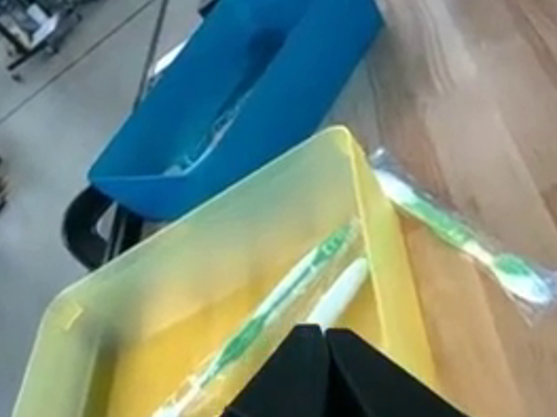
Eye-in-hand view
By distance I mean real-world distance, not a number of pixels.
Measure the straight-line distance from the spot at pixel 28,79 to the spot at pixel 3,153.
43.0 in

At what distance from the camera does the spot at pixel 119,147 appear?
24.8 in

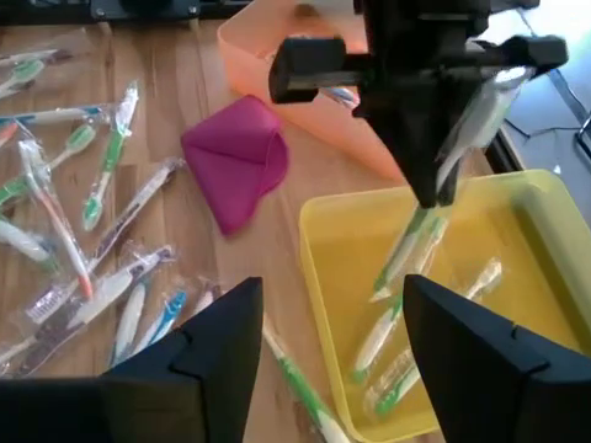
Measure the straight-line distance from the spot at pixel 469,291 to the spot at pixel 382,406.
5.4 in

At what distance from the camera does the spot at pixel 74,219 appear?
14.4 in

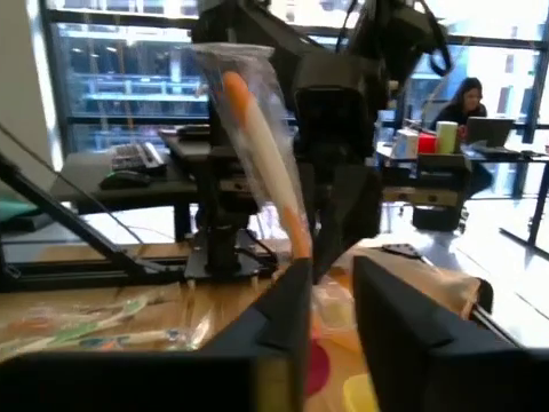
Measure the straight-line distance from the spot at pixel 260,182 to the spot at pixel 126,63.
153.1 in

At what distance from the camera does the spot at pixel 170,87 appear?
142.0 in

